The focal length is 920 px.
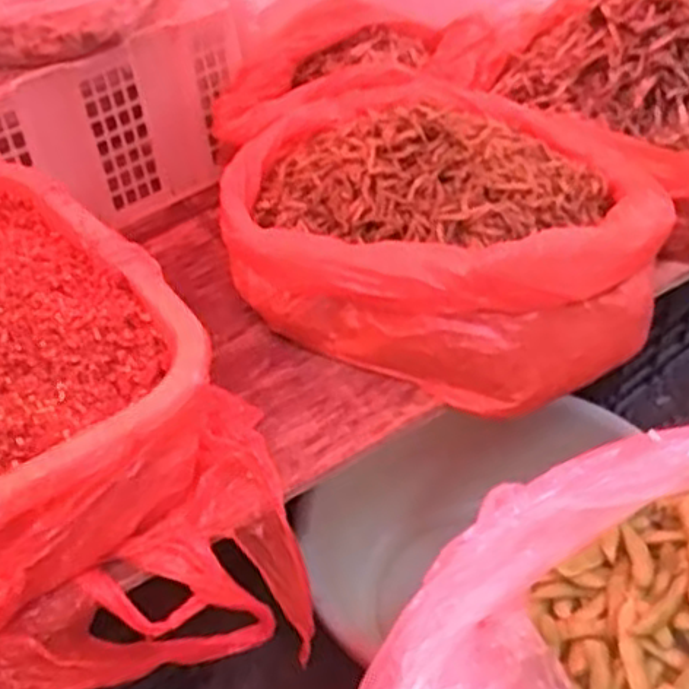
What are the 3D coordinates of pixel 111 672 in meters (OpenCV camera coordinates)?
(-0.162, 0.229, 0.617)

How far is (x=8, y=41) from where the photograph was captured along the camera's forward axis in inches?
33.84

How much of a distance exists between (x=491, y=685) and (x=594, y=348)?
327 mm

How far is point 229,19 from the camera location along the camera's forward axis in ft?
3.11

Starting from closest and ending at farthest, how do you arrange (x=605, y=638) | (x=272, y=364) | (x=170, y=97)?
1. (x=605, y=638)
2. (x=272, y=364)
3. (x=170, y=97)

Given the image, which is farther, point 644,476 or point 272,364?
point 272,364

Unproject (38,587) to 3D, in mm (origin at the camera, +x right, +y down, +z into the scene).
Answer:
(-199, 158, 575)

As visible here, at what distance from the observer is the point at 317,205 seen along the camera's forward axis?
2.580ft

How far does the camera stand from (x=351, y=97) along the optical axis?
2.899 feet

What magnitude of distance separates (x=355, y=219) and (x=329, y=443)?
18.9cm

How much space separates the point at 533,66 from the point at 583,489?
53.8cm

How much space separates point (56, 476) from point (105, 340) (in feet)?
0.39

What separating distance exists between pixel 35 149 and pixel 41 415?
401 millimetres

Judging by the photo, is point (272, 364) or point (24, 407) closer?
point (24, 407)

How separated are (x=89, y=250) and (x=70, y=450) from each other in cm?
21.6

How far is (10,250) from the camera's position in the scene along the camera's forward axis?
662mm

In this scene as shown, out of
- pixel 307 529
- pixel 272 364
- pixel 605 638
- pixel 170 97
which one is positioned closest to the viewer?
pixel 605 638

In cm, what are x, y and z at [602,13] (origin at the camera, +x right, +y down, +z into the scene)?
(23.6, -30.4, 90.4)

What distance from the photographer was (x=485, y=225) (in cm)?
75.3

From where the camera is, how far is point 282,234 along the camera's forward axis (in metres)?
0.78

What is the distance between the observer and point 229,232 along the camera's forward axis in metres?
0.79

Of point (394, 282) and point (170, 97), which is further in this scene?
point (170, 97)

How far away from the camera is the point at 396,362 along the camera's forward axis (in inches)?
29.41
